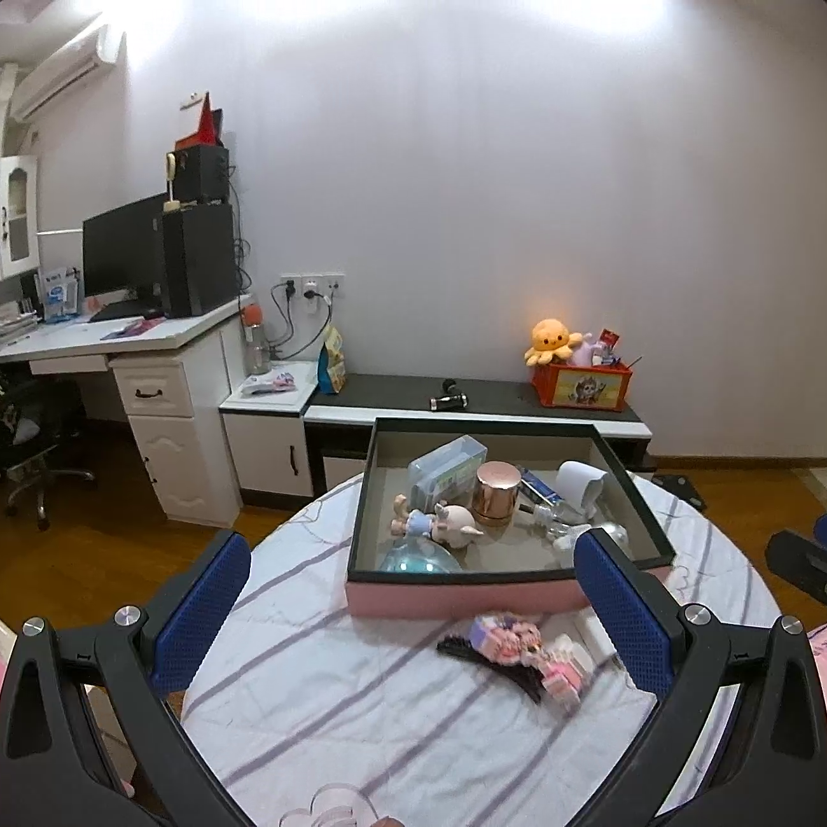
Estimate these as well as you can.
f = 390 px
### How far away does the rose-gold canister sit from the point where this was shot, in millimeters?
Around 371 millimetres.

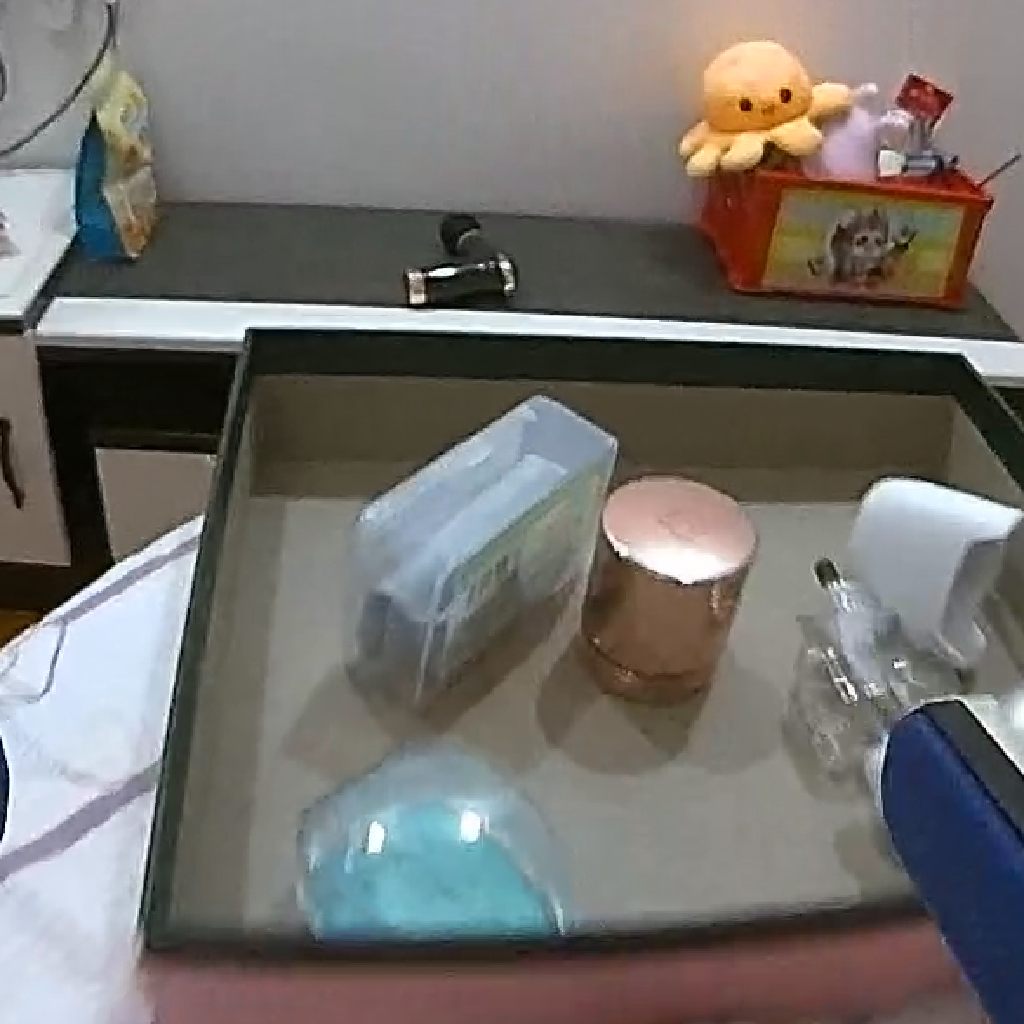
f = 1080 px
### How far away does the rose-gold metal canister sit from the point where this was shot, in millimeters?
Around 292 millimetres.

